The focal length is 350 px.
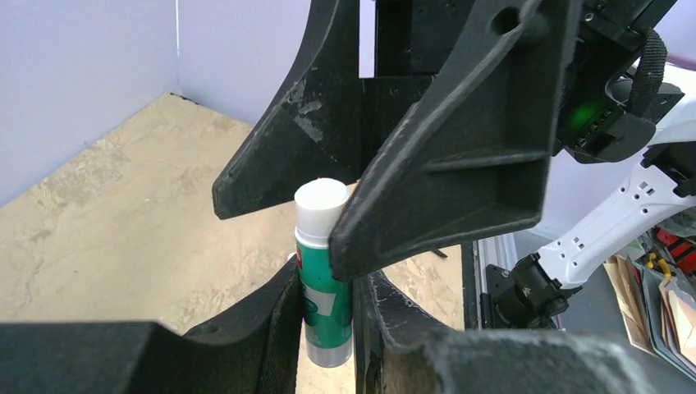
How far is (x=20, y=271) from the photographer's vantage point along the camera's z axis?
0.433 meters

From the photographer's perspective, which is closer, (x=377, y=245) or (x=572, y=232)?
(x=377, y=245)

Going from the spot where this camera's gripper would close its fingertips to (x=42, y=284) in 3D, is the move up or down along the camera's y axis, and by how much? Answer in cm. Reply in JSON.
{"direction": "down", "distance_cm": 8.0}

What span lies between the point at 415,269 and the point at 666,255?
2.501ft

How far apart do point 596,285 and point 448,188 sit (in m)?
0.838

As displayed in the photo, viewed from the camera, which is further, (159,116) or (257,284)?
(159,116)

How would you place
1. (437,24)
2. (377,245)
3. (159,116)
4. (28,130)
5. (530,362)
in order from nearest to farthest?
(530,362), (377,245), (437,24), (28,130), (159,116)

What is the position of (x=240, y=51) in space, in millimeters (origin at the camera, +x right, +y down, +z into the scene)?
(-235, -308, 727)

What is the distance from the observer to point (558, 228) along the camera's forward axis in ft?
2.767

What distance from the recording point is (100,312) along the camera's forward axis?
430 mm

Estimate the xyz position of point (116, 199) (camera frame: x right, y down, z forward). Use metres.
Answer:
(-0.371, -0.002, 0.545)

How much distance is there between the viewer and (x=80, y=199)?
52.6 cm

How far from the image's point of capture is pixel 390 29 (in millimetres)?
159

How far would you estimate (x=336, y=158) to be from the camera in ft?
0.549

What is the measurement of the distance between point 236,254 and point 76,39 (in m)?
0.392

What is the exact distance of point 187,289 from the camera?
19.07 inches

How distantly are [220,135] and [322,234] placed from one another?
27.08 inches

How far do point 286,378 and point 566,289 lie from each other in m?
0.550

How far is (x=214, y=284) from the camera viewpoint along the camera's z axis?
0.501 m

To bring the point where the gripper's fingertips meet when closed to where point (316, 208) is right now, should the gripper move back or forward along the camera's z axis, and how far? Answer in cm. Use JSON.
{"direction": "back", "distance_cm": 4.3}

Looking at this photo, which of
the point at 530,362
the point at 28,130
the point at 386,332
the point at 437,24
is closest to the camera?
the point at 530,362

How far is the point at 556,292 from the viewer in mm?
527

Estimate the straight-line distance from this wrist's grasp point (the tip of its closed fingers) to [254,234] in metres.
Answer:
0.464

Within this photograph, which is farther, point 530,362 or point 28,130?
point 28,130

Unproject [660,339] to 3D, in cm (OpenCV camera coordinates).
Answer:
(57.7, 26.2, 65.6)

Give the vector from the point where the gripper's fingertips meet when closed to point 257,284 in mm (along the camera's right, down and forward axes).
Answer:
(-135, 101, 374)

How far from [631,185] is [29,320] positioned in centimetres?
73.1
